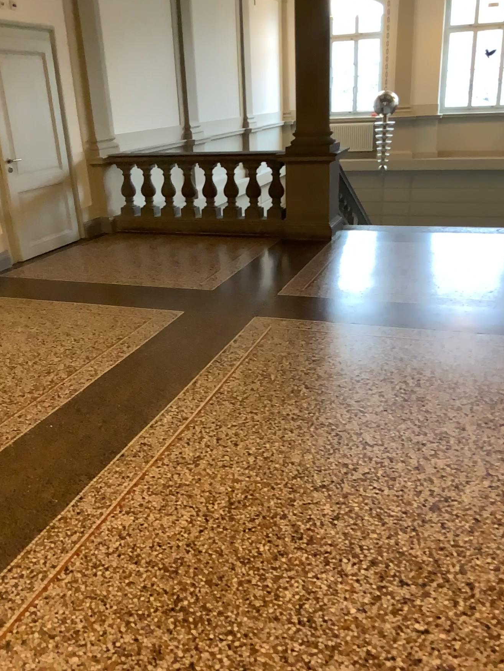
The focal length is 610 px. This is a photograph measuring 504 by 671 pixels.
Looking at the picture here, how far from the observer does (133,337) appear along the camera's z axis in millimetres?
4088

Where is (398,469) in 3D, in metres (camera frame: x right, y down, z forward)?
(0.61, 0.56, 2.56)

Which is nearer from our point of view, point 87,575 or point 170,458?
point 87,575

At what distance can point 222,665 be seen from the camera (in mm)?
1696

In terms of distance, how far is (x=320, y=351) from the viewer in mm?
3737

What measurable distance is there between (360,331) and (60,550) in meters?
2.45

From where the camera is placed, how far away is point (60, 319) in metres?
4.49

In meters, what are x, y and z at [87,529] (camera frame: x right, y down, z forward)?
(-0.61, 0.73, 2.26)

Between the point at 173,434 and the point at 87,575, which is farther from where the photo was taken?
the point at 173,434

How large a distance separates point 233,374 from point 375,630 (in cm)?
185

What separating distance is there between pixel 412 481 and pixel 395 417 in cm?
53

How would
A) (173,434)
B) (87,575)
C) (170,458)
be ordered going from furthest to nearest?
(173,434)
(170,458)
(87,575)

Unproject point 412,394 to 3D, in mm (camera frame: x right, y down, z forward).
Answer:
(834, 309, 3182)

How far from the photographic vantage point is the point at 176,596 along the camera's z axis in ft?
6.37

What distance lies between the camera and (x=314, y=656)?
67.6 inches

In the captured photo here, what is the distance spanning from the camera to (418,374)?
3.40m

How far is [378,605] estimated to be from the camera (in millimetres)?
1886

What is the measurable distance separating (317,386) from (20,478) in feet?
5.11

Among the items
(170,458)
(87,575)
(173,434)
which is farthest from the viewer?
(173,434)

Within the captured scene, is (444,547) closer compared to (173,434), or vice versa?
(444,547)

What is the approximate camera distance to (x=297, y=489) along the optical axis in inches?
96.5

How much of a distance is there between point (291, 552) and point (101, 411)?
141cm

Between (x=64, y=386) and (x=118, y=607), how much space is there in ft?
5.73
